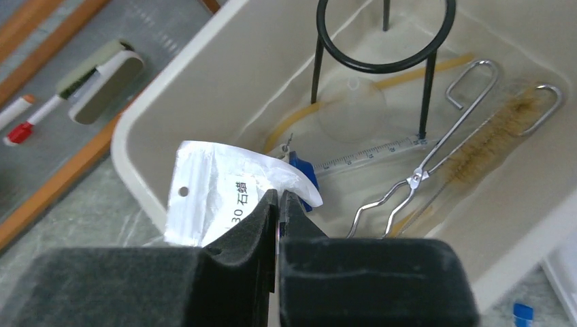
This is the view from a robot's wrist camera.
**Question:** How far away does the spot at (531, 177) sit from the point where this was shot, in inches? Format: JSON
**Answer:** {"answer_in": 7.0}

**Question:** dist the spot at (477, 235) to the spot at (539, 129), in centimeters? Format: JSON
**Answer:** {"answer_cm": 11.1}

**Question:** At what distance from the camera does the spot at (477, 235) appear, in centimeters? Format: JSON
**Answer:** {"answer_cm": 17.2}

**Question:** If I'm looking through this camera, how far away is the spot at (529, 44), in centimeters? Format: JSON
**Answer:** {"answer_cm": 23.0}

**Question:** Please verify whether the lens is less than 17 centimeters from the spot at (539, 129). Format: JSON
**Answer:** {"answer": false}

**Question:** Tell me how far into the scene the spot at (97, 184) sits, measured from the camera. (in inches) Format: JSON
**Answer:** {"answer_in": 14.3}

